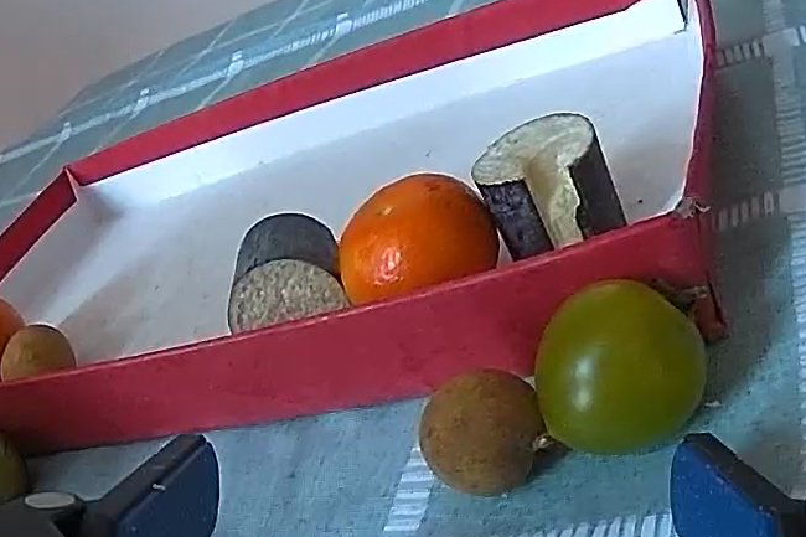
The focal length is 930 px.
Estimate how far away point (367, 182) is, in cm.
35.3
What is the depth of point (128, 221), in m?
0.43
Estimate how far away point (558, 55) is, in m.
0.36
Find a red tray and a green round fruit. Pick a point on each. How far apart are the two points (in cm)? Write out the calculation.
Red tray: at (332, 382), depth ≈ 23.2 cm
Green round fruit: at (619, 366), depth ≈ 17.1 cm
Offset across the image ≈ 6.2 cm
Depth offset = 23.2 - 17.1 = 6.1 cm
Total distance = √(offset across the image² + depth offset²) = √(6.2² + 6.1²) = 8.7 cm
